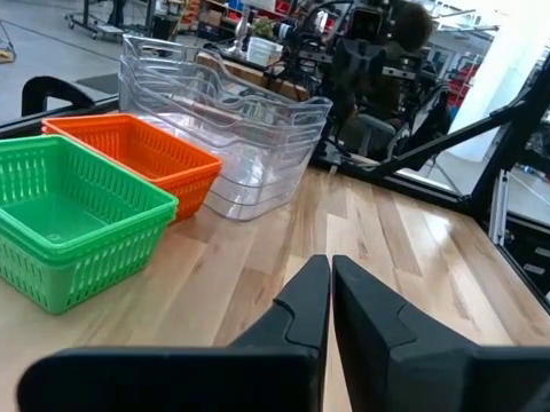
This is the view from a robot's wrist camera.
The photo places point (264, 126) at a depth of forty-two centimetres.
The distance between the lens and point (178, 171) is forty-five centimetres.
From the lens, point (245, 319) is about thirty-two centimetres away.
Behind point (26, 308), at a greater camera distance, sits point (174, 117), by nineteen centimetres.
The distance from the camera to point (534, 292) is fifty centimetres.
